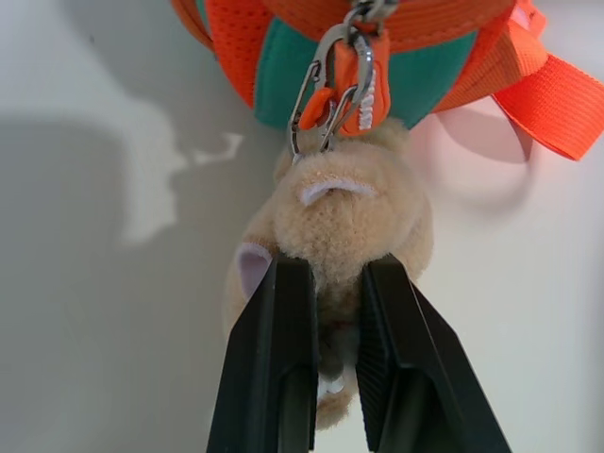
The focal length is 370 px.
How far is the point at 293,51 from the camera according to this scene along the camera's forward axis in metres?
0.098

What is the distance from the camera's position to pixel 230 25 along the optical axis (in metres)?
0.099

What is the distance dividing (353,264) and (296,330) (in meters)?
0.021

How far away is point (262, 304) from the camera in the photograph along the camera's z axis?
0.068 meters

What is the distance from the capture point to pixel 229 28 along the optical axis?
0.329ft

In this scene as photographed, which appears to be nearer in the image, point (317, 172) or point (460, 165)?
point (317, 172)

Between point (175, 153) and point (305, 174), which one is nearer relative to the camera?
point (305, 174)

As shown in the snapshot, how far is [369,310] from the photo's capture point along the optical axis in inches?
2.88

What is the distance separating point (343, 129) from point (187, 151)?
0.303ft

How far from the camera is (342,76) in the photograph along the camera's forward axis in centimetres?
7.6

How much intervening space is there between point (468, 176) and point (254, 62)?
119 mm

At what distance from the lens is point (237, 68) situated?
114 mm

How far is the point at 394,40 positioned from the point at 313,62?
0.021 m

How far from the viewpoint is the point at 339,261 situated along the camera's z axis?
0.078m

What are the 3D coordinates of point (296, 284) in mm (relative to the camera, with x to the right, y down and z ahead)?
(-1, 11, 71)

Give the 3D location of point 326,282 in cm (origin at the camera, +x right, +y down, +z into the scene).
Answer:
(0.5, 1.1, 7.9)

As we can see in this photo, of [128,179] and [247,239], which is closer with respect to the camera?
[247,239]

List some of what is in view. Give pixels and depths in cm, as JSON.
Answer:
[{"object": "carabiner", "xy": [319, 84], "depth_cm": 8.3}]
